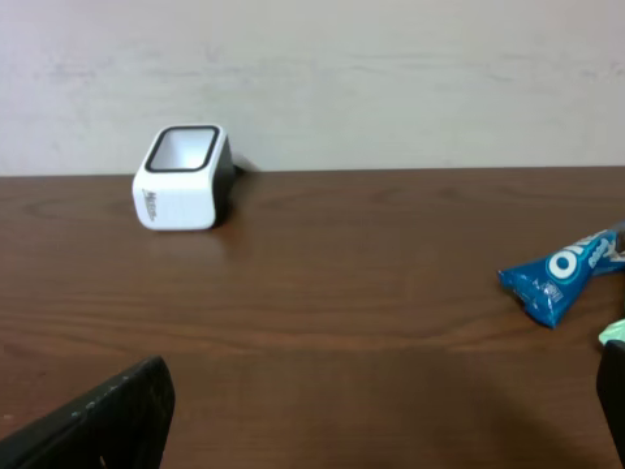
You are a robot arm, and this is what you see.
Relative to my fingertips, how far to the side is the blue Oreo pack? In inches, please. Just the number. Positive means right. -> 5.5
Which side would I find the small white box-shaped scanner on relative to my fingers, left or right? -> left
